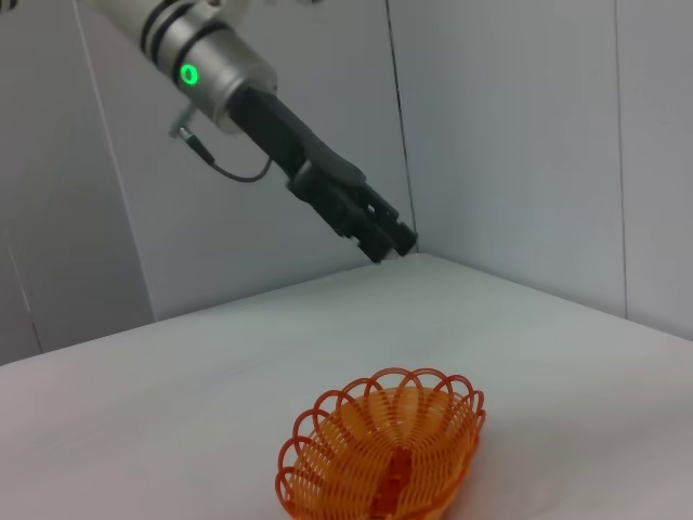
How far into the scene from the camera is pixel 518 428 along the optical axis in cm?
48.6

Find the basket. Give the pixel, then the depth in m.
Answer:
[380, 458], 0.421 m

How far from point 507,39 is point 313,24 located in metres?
0.301

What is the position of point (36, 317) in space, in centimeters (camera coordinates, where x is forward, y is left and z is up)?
(112.9, 54.1, -9.6)

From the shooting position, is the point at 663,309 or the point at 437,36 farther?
the point at 437,36

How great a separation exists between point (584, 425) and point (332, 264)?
1.842 feet

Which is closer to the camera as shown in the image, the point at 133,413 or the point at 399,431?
the point at 399,431

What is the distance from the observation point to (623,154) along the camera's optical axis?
604mm

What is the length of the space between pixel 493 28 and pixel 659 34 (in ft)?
0.754

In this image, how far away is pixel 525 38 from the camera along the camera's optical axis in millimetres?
686

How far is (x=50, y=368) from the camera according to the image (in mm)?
762

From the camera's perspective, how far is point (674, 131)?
54.7cm

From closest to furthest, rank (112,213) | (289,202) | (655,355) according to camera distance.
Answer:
1. (655,355)
2. (289,202)
3. (112,213)

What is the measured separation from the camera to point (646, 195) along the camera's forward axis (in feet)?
1.940

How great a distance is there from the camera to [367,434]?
44.1 cm

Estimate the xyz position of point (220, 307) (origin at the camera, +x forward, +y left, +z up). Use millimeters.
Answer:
(905, 184, -63)

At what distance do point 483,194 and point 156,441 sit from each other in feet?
1.622

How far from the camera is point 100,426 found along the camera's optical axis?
0.596 meters
